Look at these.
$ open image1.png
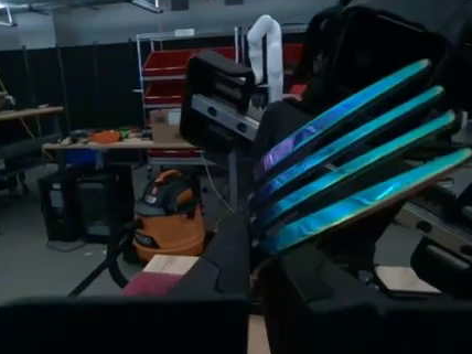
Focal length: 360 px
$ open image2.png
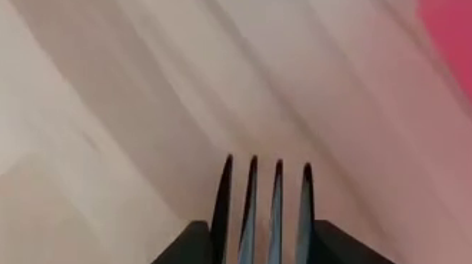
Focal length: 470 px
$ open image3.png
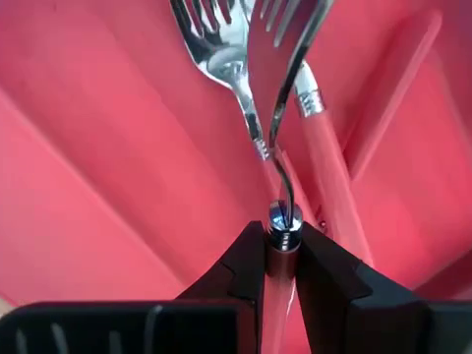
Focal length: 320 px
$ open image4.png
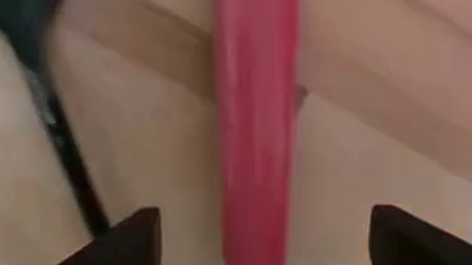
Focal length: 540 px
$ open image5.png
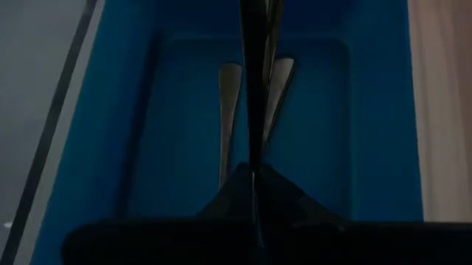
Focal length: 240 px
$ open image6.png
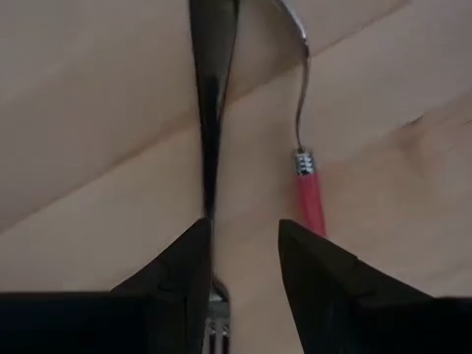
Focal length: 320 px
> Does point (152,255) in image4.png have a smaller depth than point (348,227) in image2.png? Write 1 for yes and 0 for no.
1
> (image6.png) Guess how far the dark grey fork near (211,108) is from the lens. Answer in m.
0.14
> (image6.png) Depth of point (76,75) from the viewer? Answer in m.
0.13
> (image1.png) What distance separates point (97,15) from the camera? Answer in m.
4.77
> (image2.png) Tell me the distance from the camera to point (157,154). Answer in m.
0.14
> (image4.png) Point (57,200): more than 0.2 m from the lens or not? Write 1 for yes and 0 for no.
0
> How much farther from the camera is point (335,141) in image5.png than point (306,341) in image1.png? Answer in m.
0.11
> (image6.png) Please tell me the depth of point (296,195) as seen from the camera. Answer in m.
0.16
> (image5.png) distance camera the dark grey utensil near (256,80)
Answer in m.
0.08
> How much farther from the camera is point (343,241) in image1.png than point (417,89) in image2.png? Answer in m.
0.03
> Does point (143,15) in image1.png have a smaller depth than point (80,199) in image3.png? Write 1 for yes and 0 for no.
0
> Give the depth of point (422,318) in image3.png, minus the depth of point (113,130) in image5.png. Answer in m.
-0.14
